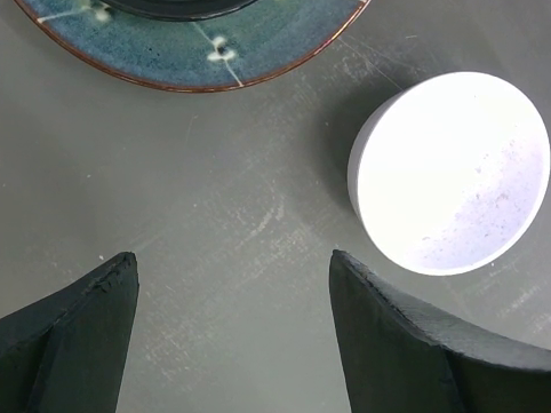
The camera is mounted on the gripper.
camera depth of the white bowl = 289 mm.
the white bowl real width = 111 mm.
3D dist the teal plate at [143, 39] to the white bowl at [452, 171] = 208 mm.
